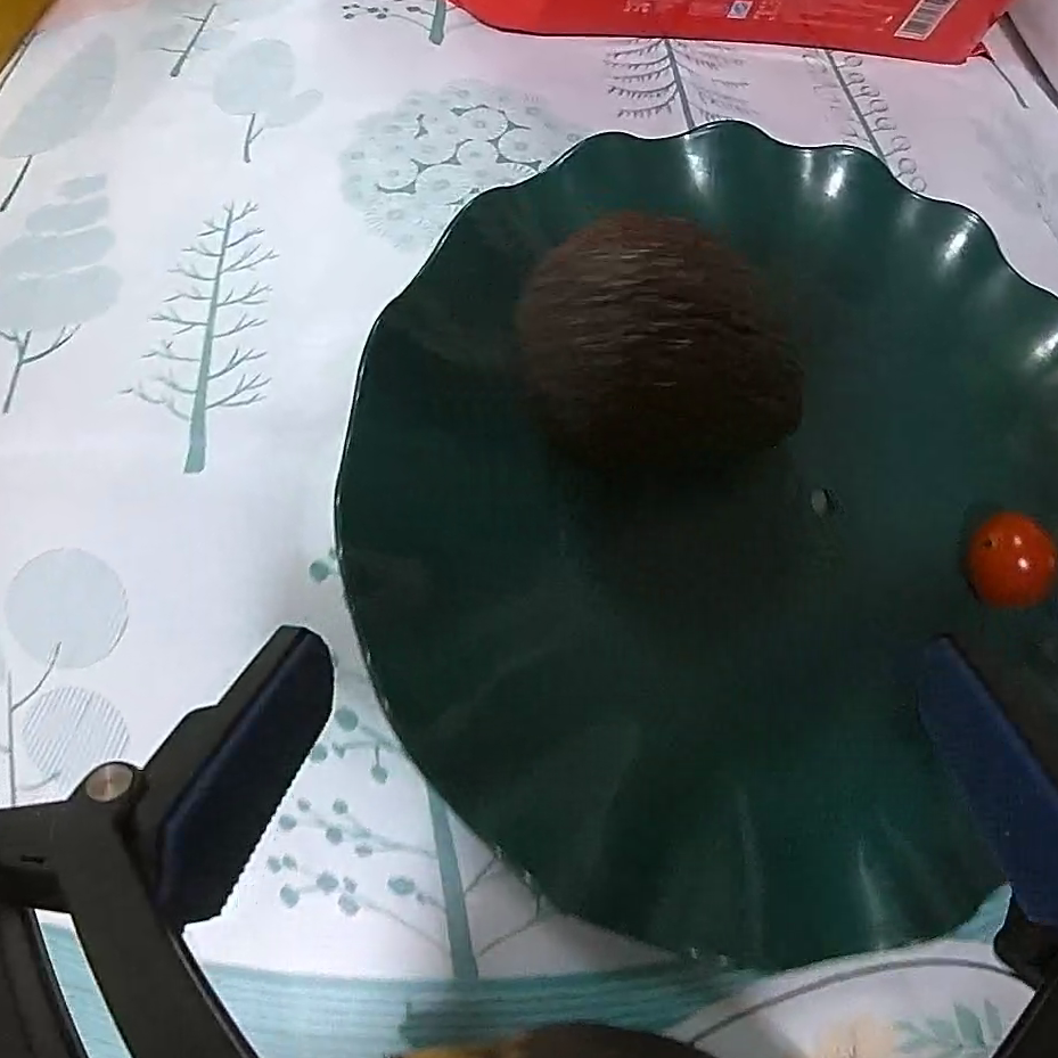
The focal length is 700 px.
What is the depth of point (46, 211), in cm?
18.6
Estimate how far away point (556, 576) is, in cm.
16.5
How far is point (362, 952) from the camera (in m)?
0.124
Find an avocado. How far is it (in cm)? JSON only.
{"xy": [656, 351], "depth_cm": 13.7}
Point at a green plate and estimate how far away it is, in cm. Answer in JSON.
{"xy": [656, 690], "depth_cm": 15.8}
